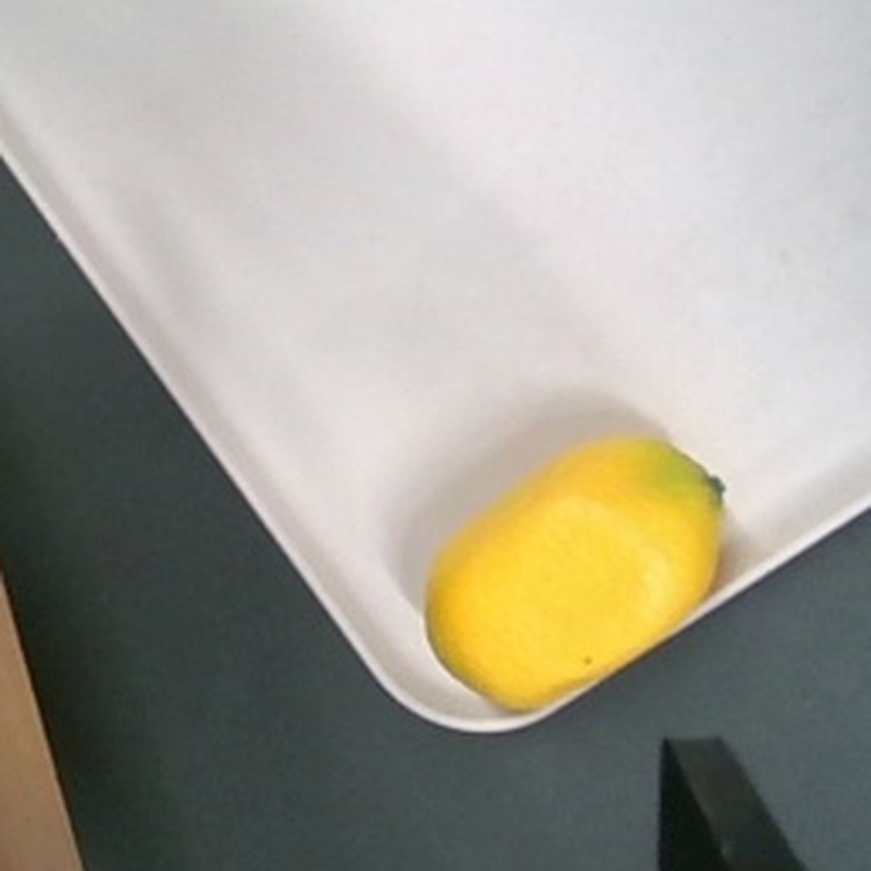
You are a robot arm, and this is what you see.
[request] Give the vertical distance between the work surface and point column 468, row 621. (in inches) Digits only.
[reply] 1.7
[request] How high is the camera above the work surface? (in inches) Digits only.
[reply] 13.9
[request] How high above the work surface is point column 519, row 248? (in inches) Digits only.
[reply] 0.0
